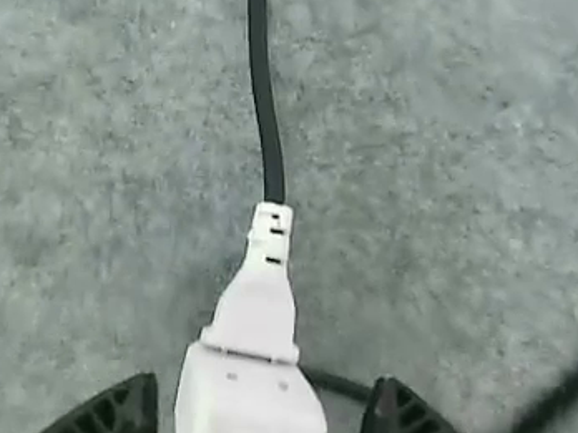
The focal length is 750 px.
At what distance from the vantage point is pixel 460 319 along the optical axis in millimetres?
224

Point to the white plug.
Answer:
[248,432]

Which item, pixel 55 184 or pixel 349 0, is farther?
pixel 349 0

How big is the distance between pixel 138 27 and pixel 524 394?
15.4cm

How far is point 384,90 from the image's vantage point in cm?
23.8

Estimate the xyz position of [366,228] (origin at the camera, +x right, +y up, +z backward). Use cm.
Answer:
(2.2, -0.4, -22.3)

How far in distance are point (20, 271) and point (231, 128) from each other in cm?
7.2

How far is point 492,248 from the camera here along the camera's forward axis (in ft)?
0.765

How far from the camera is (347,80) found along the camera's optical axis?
0.774 feet

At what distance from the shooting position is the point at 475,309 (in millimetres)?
226

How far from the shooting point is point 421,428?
112mm

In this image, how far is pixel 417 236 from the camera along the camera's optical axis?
227 millimetres

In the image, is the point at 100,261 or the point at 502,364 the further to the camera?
the point at 502,364

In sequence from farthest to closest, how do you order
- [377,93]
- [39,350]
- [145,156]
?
[377,93]
[145,156]
[39,350]

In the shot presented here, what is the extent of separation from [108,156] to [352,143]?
0.238ft

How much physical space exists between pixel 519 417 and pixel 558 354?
0.023 meters

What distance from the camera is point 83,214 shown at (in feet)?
0.662

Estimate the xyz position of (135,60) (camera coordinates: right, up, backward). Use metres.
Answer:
(-0.044, 0.045, -0.218)
